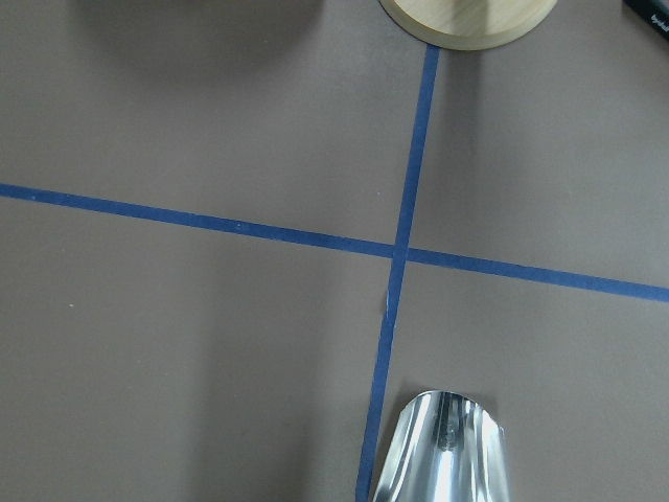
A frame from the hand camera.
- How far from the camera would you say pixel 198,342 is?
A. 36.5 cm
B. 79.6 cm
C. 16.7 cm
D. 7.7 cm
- A.
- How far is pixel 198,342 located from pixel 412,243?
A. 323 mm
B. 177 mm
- B.
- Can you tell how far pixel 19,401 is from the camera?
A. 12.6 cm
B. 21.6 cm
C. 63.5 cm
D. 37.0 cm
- D.
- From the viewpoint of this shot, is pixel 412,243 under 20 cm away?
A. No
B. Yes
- A.
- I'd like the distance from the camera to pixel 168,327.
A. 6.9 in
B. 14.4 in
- B.
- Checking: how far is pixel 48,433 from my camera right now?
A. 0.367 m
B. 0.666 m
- A.
